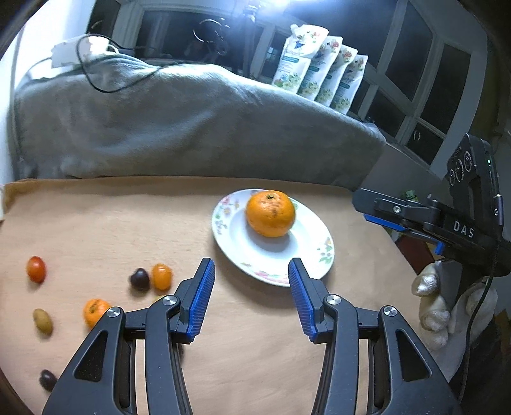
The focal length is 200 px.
Operator: Destination is the beige cloth near column 252, row 360. Moving the large orange near column 270, row 214 there: closer to the camera or farther from the camera?
Robot: closer
Operator: To get to the beige cloth near column 252, row 360, what vertical direction in the photo does the large orange near column 270, row 214 need to move in?
Robot: down
Operator: From the camera's point of view, does the beige cloth near column 252, row 360 need to move closer or farther to get to the floral white plate near column 263, row 257?
Robot: farther
Operator: With the gripper camera view in mind, would the large orange near column 270, row 214 be narrower than 10 centimeters?
Robot: yes
Operator: To bring the floral white plate near column 263, row 257 over to the beige cloth near column 252, row 360, does the robot need to move it down or up in the image?
Robot: down
